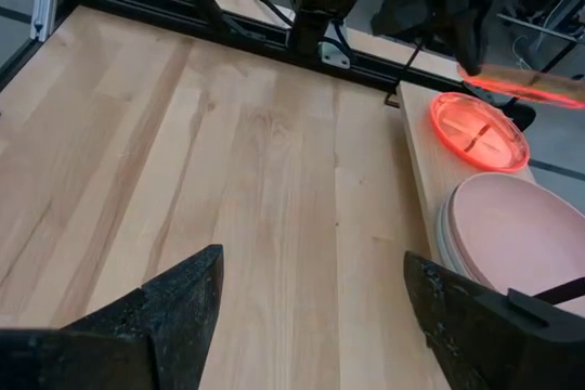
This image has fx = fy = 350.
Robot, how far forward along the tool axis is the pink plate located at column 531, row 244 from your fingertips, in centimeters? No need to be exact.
24
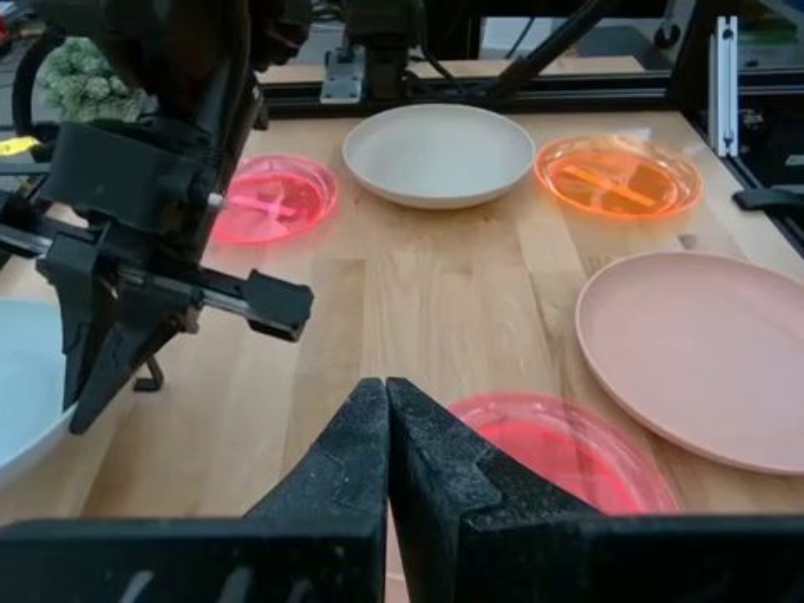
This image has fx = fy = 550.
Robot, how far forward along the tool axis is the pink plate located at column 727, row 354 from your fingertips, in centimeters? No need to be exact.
25
